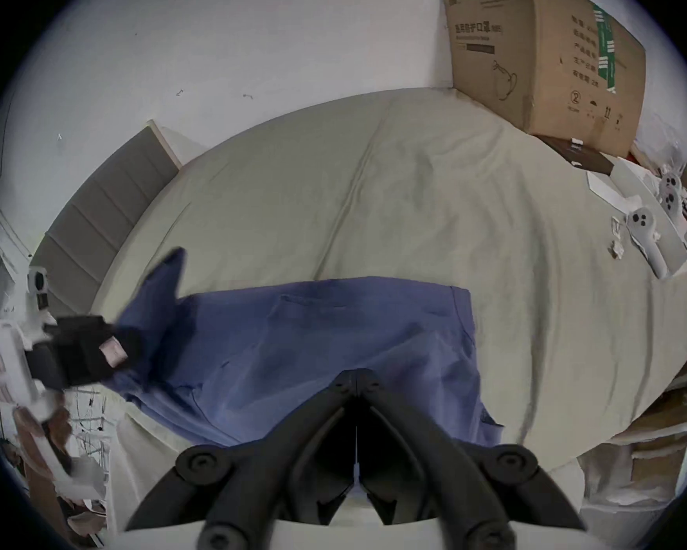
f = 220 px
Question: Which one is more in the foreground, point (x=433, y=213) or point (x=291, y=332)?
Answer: Point (x=291, y=332).

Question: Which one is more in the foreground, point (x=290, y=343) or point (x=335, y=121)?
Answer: Point (x=290, y=343).

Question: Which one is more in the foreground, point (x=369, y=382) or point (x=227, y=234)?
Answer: Point (x=369, y=382).

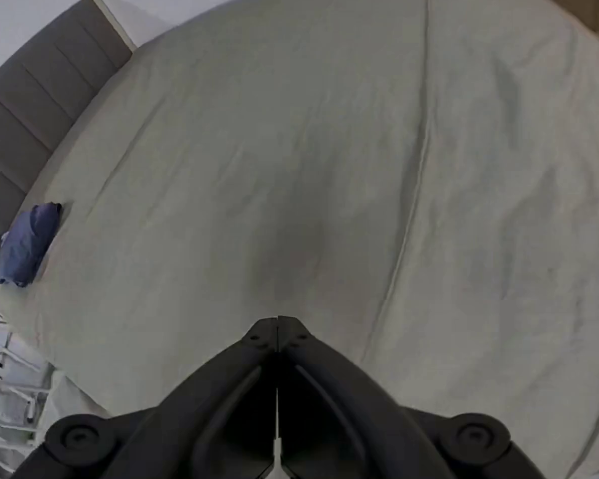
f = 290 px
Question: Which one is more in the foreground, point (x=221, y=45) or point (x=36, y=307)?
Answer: Point (x=36, y=307).

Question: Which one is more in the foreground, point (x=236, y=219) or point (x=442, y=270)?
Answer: Point (x=442, y=270).

